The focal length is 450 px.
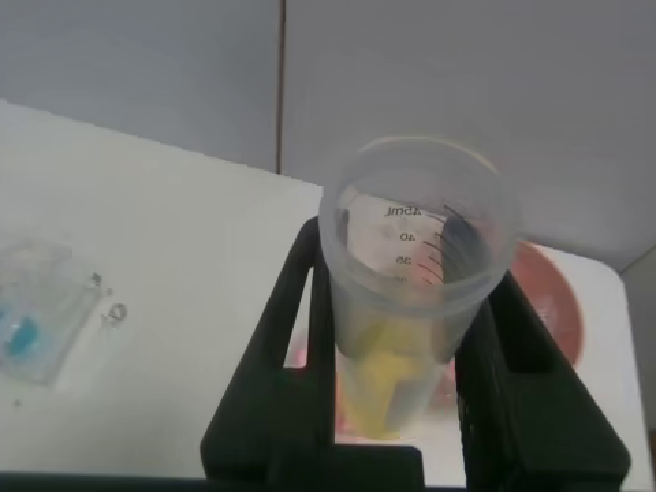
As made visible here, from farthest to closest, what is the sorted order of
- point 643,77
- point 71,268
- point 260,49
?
1. point 71,268
2. point 260,49
3. point 643,77

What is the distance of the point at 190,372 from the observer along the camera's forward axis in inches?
14.21

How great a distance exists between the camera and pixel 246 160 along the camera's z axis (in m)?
0.477

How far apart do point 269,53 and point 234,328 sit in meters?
0.230

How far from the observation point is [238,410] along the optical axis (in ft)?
0.237

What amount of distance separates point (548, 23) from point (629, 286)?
347 millimetres

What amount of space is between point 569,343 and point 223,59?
0.362 metres

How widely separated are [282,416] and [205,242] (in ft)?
1.226

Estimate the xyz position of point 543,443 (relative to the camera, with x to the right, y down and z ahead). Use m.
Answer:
(0.032, 0.030, 0.064)

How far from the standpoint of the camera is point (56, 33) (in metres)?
0.401

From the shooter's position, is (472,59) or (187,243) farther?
(187,243)

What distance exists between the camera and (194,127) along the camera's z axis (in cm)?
45.6

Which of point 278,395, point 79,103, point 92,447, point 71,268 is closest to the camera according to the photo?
point 278,395

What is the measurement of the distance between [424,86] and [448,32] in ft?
0.159

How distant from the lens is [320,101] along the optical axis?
1.280 feet

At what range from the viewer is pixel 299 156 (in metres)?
0.451

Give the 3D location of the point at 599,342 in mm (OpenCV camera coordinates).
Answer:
(264, 94, 413)

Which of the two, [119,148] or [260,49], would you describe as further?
[119,148]

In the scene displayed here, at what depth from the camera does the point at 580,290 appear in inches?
17.42

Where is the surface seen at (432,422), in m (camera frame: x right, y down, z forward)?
(0.086, 0.145, 0.356)

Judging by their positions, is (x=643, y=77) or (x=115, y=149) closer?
(x=643, y=77)

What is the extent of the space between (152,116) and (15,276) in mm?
192

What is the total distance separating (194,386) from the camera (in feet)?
1.165
